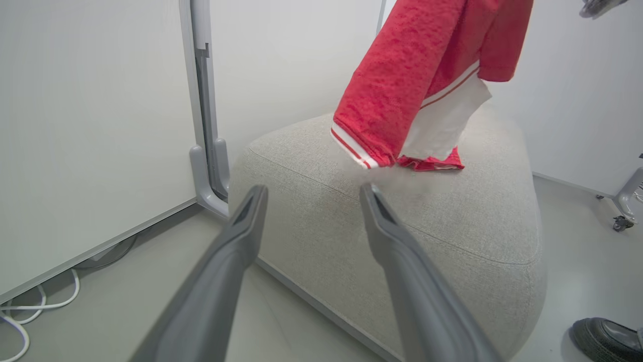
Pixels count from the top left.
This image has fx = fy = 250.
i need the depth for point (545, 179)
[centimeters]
It's roughly 128.7 centimeters from the lens.
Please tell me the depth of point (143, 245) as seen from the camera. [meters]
Looks like 0.660 meters.
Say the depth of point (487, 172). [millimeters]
Maybe 432 millimeters.
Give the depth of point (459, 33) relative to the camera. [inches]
Roughly 9.6 inches from the viewpoint.
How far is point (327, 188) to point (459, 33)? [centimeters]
Estimated: 25.7 centimeters.
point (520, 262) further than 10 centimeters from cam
Yes.
